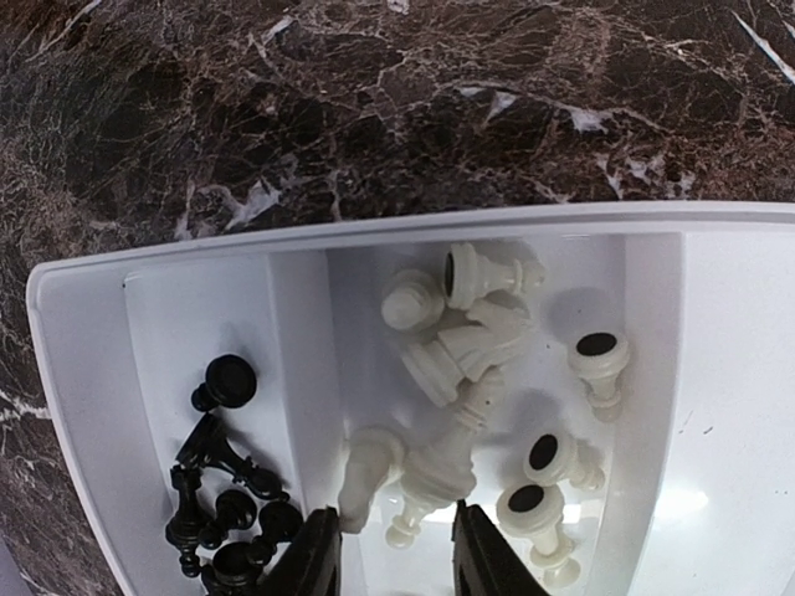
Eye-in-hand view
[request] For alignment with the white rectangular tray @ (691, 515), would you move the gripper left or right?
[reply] Right, as far as I can tell.
